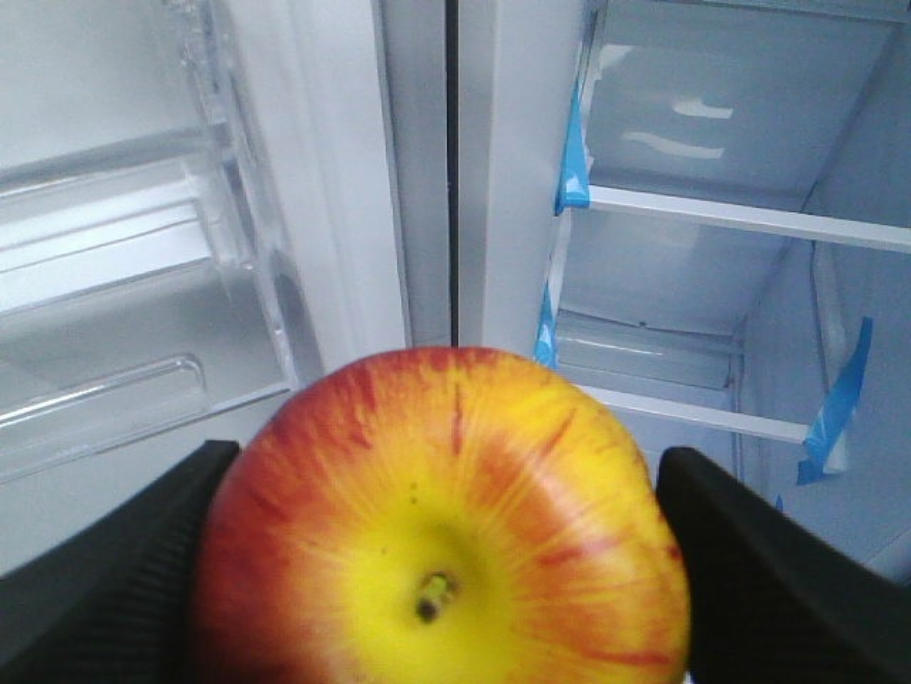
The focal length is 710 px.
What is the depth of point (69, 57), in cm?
18.7
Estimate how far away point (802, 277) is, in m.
0.825
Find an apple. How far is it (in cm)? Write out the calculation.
Pixel: (441, 520)
Endpoints: (208, 515), (662, 515)
Size in pixels = 662 - 208 = 454 px
Actual size ≈ 6.1 cm
Distance from the camera = focal length * actual size / size in pixels = 710 * 6.1 / 454 = 9.5 cm
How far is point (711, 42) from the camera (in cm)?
74.8
